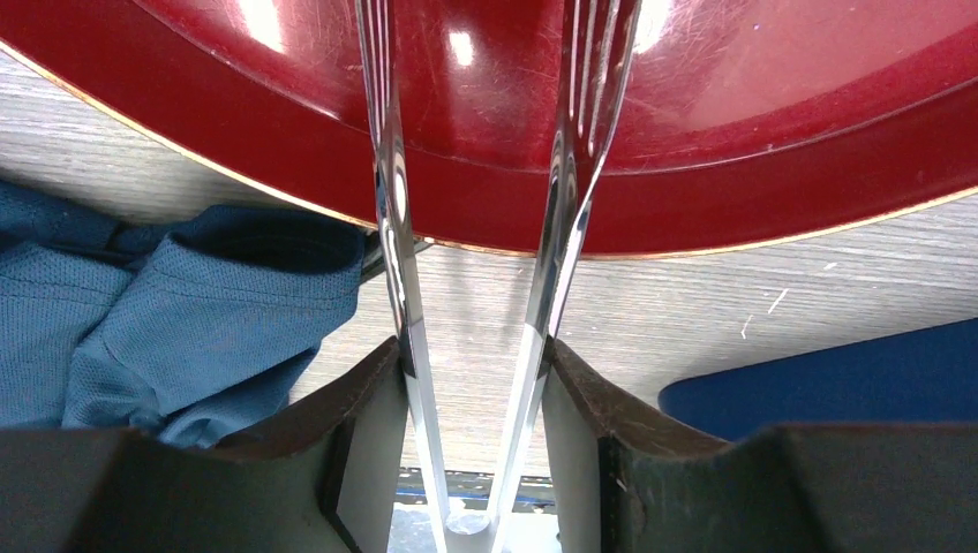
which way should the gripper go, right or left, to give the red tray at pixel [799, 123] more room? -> left
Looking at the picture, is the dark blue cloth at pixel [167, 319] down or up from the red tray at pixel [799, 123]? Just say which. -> down
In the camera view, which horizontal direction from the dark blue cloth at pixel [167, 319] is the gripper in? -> right
